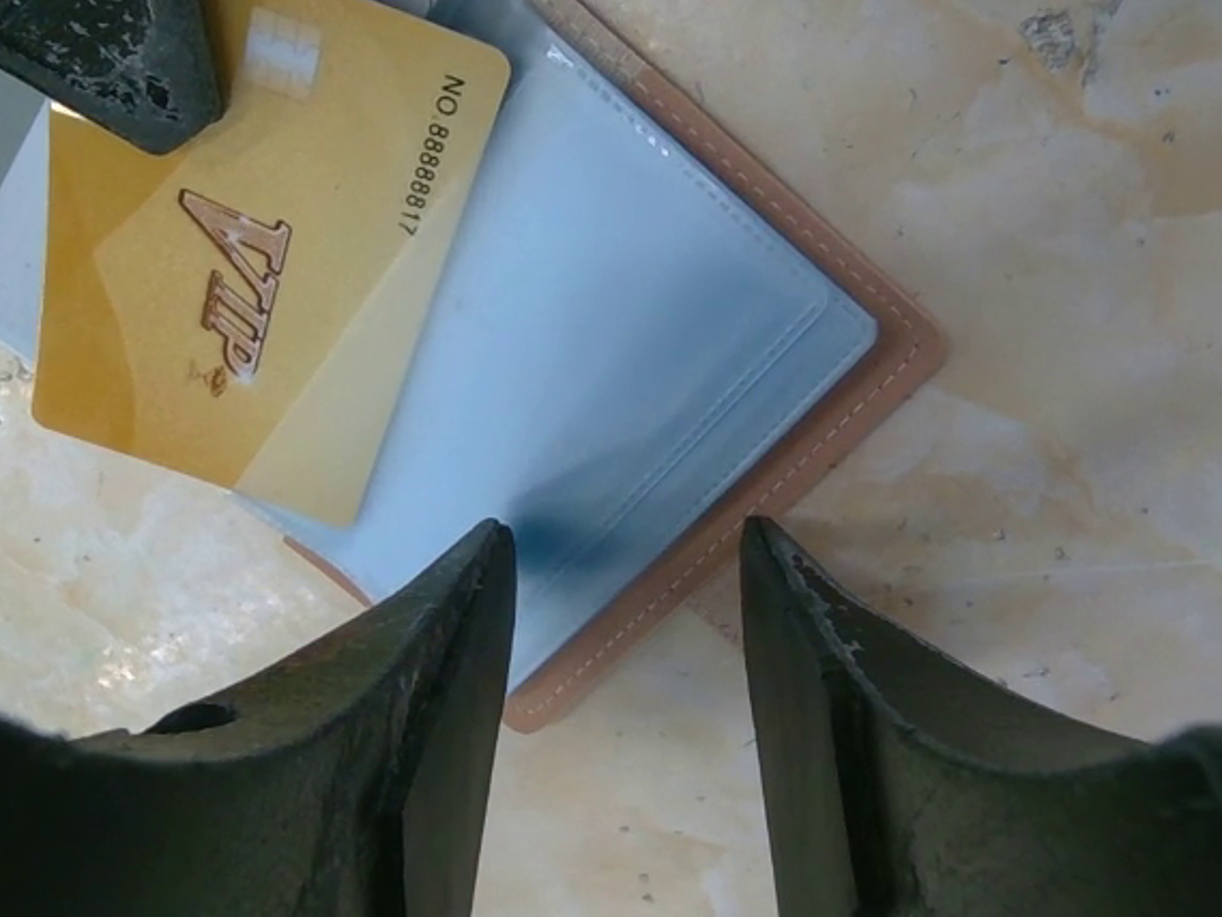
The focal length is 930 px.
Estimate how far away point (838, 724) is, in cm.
7.6
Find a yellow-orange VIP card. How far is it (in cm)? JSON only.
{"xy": [250, 250], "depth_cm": 13.3}
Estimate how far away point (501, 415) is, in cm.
14.4
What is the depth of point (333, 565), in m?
0.168
